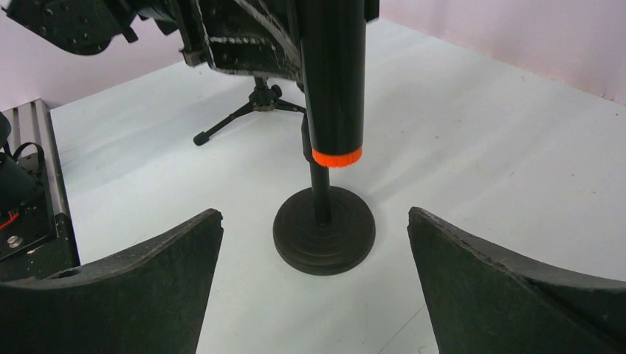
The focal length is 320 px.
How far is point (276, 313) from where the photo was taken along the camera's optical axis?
11.64 inches

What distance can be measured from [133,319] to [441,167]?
387 mm

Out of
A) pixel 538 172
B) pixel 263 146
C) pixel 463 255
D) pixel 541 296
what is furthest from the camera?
pixel 263 146

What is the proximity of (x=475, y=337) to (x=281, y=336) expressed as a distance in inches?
8.92

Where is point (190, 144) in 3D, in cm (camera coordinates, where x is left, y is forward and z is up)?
(19.1, 48.2, 5.2)

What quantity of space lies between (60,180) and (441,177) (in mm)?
528

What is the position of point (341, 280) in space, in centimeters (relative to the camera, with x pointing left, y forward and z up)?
(-2.5, 31.1, -10.0)

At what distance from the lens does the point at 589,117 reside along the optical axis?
0.440 metres

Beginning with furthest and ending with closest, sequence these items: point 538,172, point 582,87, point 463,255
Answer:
point 582,87 → point 538,172 → point 463,255

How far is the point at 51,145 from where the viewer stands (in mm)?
514

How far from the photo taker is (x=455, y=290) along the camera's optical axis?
10.0 cm

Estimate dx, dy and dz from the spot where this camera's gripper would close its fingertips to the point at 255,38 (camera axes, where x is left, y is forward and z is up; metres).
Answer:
(0.039, 0.060, 0.110)

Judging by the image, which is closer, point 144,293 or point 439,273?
point 144,293

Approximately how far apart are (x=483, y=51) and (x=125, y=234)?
0.673 meters

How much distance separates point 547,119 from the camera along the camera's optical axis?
1.460 feet

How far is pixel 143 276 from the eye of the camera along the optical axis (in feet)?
0.269

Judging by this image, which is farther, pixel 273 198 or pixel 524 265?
pixel 273 198

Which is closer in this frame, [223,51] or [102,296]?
[102,296]

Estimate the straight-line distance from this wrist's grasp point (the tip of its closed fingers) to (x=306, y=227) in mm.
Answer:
198

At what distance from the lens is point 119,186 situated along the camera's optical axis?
1.424ft

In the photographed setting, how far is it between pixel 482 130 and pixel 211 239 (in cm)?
42.4

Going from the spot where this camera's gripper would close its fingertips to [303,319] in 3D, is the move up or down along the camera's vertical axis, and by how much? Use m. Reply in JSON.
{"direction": "down", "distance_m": 0.112}

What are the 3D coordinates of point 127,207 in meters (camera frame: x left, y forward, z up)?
(0.242, 0.405, -0.038)

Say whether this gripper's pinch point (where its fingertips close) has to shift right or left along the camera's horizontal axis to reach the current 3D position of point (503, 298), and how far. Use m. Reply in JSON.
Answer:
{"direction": "right", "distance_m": 0.045}

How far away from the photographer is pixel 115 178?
1.457ft

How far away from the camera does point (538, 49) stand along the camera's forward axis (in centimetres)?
52.8

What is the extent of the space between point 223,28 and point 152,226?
0.872 ft
